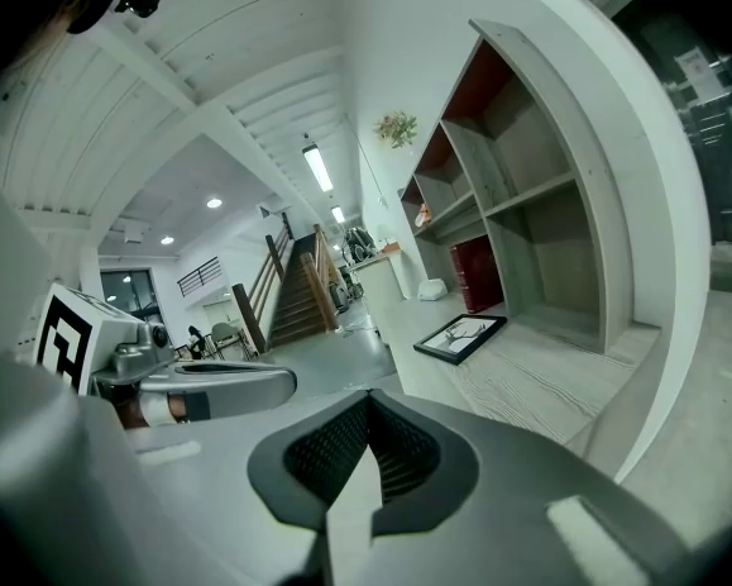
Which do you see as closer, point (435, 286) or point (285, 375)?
point (285, 375)

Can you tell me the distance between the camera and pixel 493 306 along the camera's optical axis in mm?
526

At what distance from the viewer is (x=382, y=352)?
1.62m

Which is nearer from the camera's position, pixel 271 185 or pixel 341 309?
pixel 271 185

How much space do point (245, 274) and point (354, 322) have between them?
2.40 m

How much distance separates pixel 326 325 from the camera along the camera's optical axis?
304.8cm

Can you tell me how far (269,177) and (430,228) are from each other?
253.5 centimetres

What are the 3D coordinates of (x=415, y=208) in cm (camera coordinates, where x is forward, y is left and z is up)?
(96.8, -26.4, 46.0)

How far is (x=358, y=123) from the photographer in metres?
1.55

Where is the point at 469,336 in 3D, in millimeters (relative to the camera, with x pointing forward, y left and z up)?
(416, -248, -102)

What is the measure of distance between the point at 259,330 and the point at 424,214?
3.33 meters

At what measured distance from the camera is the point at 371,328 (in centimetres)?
236.9

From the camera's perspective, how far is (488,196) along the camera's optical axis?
0.39m

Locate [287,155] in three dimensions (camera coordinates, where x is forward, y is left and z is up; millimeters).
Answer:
(2211, 1081, 1894)

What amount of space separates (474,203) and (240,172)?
3.55m

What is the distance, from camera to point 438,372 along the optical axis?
34.8 centimetres

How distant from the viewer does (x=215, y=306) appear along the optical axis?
149.17 inches

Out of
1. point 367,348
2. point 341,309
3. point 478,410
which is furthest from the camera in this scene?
point 341,309

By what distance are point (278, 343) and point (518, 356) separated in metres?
3.55

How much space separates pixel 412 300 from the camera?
3.379 ft

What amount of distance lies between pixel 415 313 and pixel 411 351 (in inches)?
12.91

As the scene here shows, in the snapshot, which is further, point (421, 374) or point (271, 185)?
point (271, 185)

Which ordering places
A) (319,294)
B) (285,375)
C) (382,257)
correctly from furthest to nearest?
(319,294) → (382,257) → (285,375)
